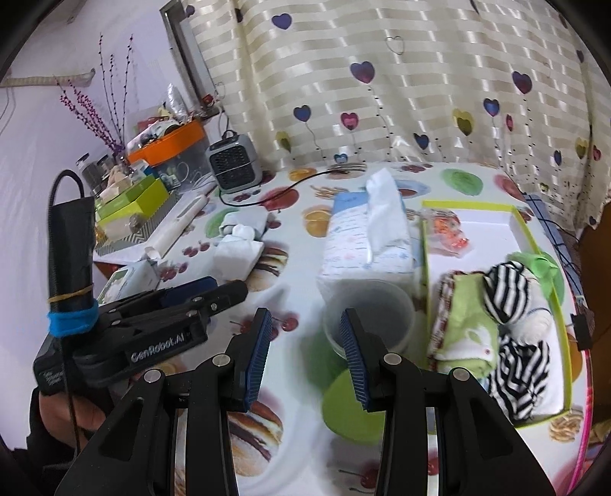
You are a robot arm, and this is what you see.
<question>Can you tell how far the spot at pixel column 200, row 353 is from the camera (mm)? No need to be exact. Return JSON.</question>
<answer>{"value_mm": 242}</answer>
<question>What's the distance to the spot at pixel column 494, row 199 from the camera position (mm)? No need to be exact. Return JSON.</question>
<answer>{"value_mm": 291}</answer>
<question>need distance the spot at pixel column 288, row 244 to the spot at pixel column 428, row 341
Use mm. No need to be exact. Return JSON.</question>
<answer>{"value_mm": 237}</answer>
